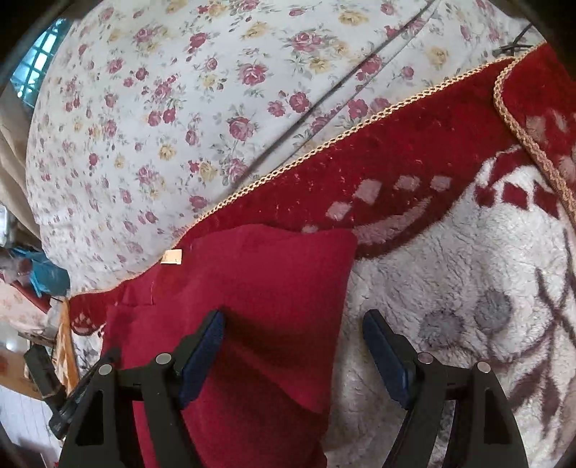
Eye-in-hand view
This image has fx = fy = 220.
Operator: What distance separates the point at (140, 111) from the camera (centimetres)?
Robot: 19.8 centimetres
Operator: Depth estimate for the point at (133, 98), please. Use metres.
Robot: 0.187 metres
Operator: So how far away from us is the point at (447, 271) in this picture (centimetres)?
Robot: 10.1 centimetres
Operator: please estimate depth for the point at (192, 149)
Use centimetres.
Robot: 21.9 centimetres
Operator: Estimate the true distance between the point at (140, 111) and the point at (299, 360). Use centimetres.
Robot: 33.6 centimetres
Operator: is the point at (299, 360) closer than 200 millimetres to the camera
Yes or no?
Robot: yes
